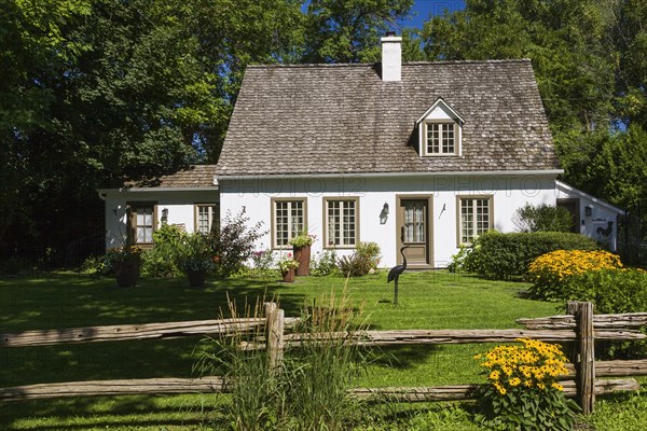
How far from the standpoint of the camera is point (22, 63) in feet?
37.1

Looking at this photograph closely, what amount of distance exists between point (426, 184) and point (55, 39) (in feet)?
37.8

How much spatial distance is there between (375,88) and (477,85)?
12.1ft

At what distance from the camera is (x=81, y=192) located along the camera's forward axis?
74.7 ft

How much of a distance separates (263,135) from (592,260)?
466 inches

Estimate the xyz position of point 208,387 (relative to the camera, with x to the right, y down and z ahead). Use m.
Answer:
(-1.01, 1.51, 5.12)

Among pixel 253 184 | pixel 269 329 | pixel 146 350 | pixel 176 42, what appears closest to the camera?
pixel 269 329

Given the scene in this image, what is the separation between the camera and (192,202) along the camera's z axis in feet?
70.5

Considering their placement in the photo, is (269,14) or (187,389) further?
(269,14)

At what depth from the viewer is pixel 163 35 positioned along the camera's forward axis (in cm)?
2206

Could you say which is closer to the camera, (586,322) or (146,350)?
(586,322)

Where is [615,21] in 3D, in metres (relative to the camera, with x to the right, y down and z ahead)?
(17.29, -11.53, 34.56)

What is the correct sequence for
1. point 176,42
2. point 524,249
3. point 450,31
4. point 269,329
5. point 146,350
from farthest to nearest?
point 450,31, point 176,42, point 524,249, point 146,350, point 269,329

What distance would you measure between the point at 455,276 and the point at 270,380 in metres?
12.5

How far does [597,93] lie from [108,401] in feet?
103

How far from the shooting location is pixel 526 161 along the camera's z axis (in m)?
18.7

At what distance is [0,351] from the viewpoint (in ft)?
26.0

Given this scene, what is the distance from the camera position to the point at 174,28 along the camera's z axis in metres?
23.5

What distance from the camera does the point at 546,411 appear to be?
516 cm

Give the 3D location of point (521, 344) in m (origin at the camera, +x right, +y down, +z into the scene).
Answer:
(2.16, 1.41, 6.38)

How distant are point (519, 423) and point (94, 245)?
20750 mm

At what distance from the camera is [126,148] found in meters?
22.2

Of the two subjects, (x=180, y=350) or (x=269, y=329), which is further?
(x=180, y=350)
